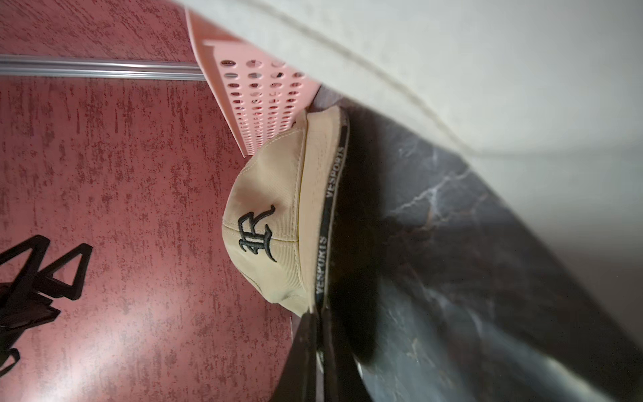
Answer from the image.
Question: What move in the gripper's own frame would carry the fingertips to the tan cap @ (278, 215)?
A) 3.1cm to the right, then 0.1cm up, then 8.2cm forward B) 3.1cm to the left, then 0.1cm up, then 8.2cm forward
Answer: B) 3.1cm to the left, then 0.1cm up, then 8.2cm forward

